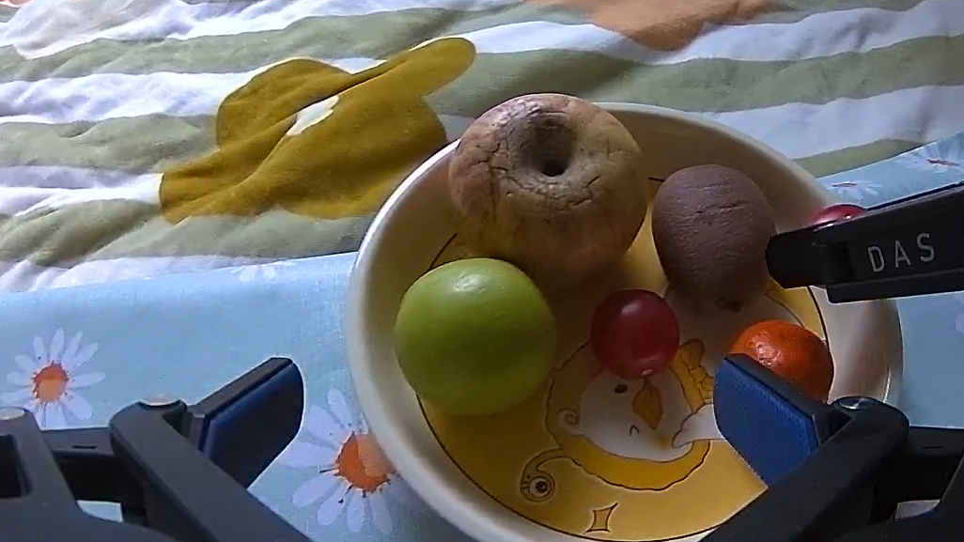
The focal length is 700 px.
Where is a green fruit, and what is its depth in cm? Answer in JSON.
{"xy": [474, 329], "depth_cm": 21.1}
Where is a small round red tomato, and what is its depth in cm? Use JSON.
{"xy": [636, 329], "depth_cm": 23.5}
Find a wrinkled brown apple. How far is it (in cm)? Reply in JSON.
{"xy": [547, 177], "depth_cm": 24.1}
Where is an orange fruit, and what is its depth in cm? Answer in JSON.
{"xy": [798, 354], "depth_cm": 21.7}
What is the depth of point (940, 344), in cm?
25.8
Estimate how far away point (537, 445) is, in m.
0.23
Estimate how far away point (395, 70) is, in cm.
62.9
